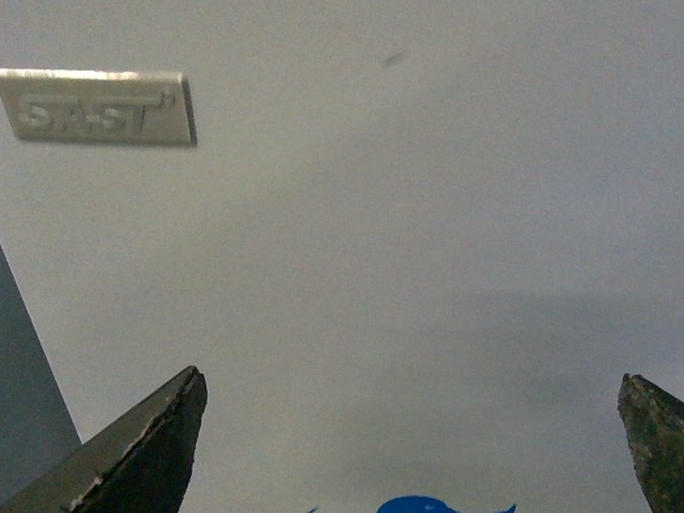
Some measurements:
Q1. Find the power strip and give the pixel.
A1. No power strip in view, so I can't say.

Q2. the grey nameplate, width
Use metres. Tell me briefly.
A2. The span of the grey nameplate from edge to edge is 0.026 meters.

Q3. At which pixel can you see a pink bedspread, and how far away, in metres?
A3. I can't spot any pink bedspread.

